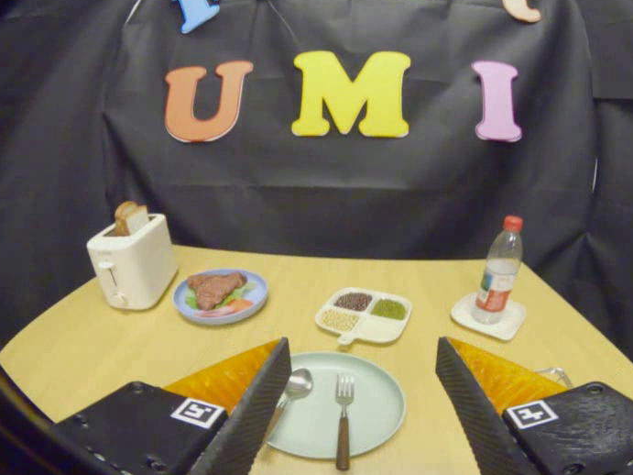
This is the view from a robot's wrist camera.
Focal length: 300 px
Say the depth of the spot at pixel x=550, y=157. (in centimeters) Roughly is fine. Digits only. 71
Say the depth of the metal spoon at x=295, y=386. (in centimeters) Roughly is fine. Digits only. 35
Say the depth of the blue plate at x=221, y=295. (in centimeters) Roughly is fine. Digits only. 55
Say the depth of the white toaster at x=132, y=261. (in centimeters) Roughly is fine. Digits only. 47
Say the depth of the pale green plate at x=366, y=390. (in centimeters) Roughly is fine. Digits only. 34
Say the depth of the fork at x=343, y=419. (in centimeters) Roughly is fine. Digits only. 29
